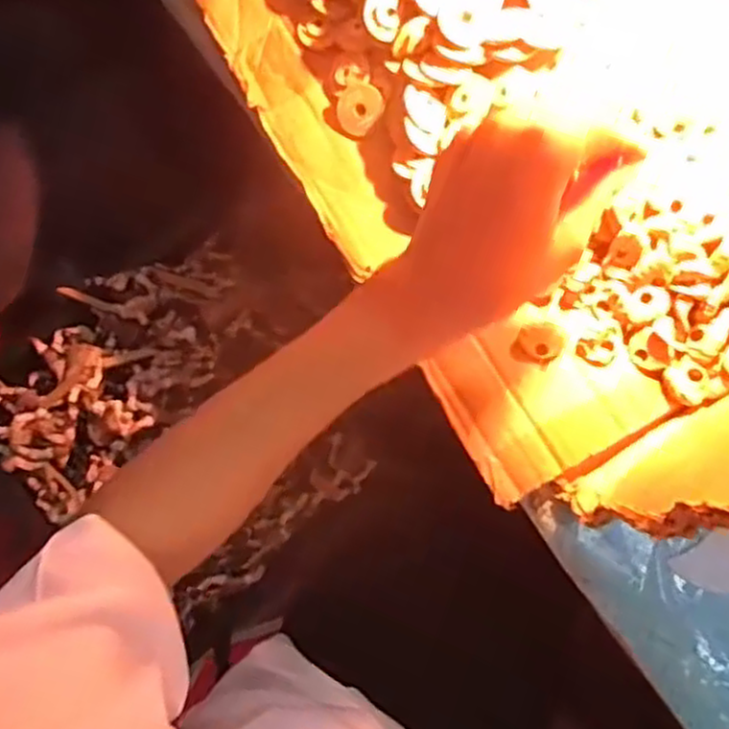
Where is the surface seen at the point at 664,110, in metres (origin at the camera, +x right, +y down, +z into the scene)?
(0.156, -0.132, 0.377)

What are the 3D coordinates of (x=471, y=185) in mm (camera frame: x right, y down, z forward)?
(42, -70, 281)

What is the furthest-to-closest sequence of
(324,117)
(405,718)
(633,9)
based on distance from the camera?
(405,718), (324,117), (633,9)

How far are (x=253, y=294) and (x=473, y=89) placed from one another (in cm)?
28.0

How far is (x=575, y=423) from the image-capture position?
0.380m

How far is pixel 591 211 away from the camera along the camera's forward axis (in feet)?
0.985

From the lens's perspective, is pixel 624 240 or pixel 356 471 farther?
pixel 356 471

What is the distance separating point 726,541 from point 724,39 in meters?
0.258

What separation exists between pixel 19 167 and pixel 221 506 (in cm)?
38.9

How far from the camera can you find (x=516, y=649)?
0.570 metres

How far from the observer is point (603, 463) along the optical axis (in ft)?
1.231

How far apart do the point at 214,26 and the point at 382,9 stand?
11.4 centimetres

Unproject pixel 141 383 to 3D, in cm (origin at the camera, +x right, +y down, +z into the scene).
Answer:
(-18.3, 1.5, 59.3)

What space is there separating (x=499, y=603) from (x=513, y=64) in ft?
1.326

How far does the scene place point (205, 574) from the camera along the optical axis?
1.921ft

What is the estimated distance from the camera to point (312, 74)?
0.428 metres

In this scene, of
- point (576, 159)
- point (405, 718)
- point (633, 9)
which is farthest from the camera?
point (405, 718)

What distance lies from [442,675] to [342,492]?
16.4cm

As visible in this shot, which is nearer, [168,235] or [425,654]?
[425,654]

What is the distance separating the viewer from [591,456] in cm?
37.4

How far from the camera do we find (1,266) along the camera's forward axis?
605mm

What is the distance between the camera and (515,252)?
10.92 inches

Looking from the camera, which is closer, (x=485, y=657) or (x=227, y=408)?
(x=227, y=408)
